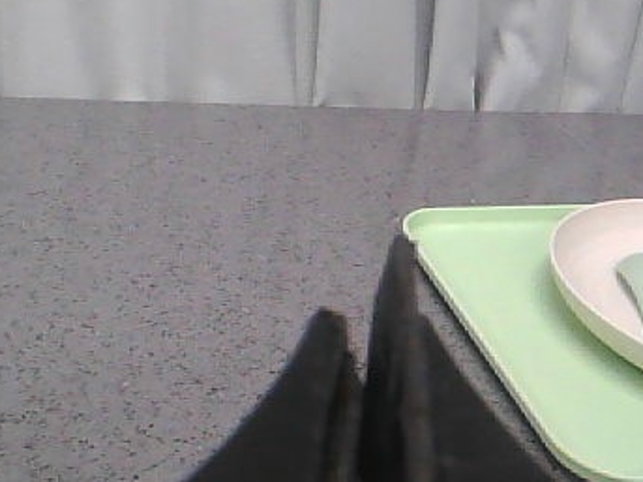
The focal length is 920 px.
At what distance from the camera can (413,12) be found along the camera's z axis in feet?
2.65

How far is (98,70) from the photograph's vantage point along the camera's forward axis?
2.558 feet

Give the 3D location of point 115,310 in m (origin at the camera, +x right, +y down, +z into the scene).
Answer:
(-0.110, 0.036, 0.505)

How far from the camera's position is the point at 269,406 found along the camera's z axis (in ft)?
0.32

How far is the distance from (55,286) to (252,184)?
0.19 metres

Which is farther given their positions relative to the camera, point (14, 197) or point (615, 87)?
point (615, 87)

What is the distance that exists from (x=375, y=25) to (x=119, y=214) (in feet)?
1.05

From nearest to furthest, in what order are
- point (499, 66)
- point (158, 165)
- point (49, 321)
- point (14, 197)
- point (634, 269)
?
1. point (49, 321)
2. point (634, 269)
3. point (14, 197)
4. point (158, 165)
5. point (499, 66)

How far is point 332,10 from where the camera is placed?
2.587 ft

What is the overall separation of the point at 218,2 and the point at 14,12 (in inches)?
6.34

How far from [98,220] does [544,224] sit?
1.001 feet

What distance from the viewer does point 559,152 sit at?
797 mm

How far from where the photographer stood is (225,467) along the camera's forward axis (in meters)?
0.08

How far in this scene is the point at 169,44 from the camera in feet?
2.56

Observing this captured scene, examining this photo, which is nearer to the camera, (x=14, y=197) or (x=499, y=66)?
(x=14, y=197)

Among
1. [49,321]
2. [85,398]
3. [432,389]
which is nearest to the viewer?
[432,389]

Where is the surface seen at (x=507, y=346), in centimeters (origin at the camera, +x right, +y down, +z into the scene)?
(10.2, 5.7, 50.3)

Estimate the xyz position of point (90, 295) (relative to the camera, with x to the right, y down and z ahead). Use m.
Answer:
(-0.125, 0.029, 0.516)

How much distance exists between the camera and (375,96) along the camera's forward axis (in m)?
0.84

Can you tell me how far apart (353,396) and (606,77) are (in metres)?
0.85

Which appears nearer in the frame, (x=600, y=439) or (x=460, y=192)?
(x=600, y=439)

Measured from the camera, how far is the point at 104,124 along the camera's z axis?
0.74 metres

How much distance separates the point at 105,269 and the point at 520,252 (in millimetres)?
264
